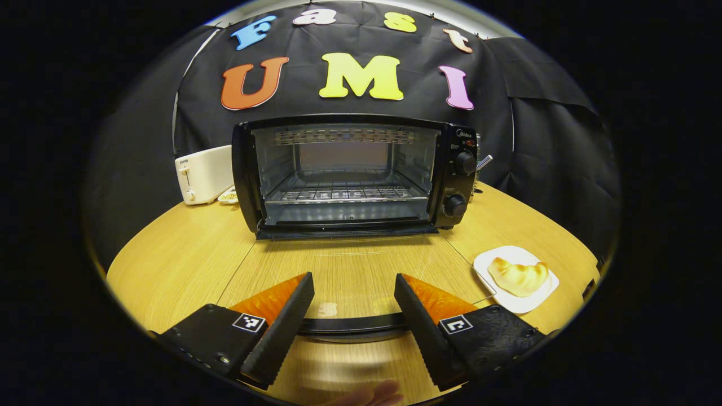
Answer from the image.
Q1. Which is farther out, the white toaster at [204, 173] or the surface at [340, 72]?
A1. surface at [340, 72]

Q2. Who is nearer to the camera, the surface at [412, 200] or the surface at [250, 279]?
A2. surface at [250, 279]

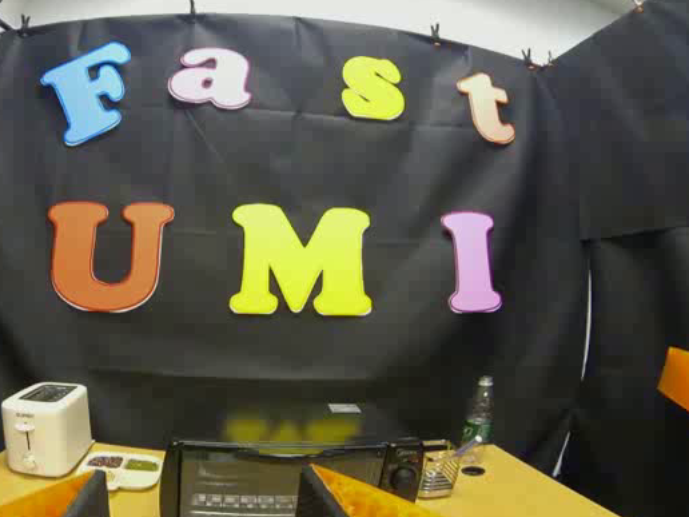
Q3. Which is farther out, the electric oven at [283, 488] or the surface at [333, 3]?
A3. surface at [333, 3]

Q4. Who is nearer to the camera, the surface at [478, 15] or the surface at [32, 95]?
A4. surface at [32, 95]

